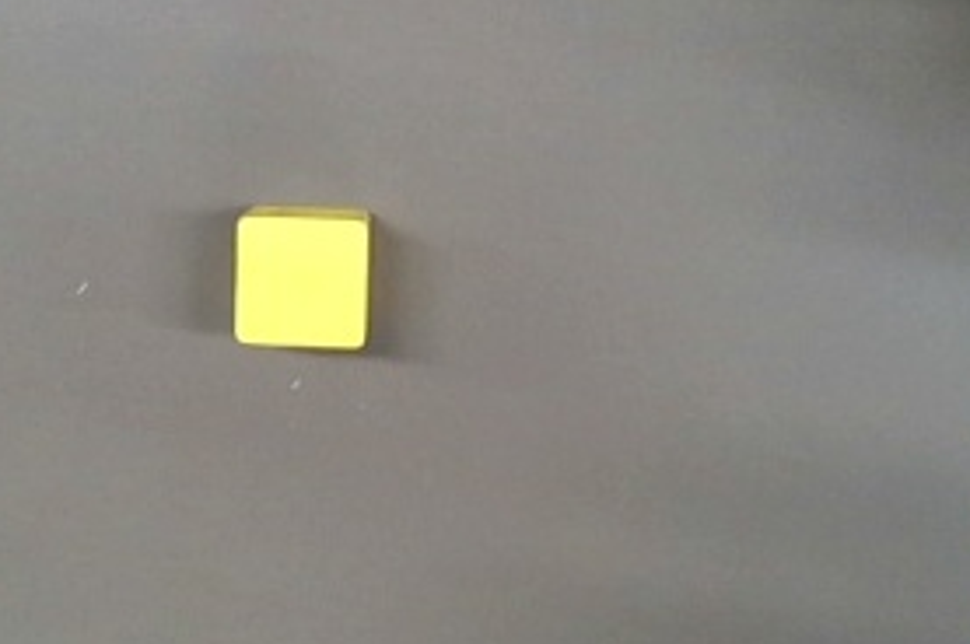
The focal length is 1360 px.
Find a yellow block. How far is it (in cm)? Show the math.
Position in the image: (306, 253)
Edges: (302, 208), (302, 348)
Span in pixels = 348 - 208 = 140 px
Physical span: about 5.4 cm
Distance = focal length * physical span / span in pixels = 1360 * 5.4 / 140 = 52.5 cm
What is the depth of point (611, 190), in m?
0.554
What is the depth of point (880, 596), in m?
0.562
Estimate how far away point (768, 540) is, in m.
0.563
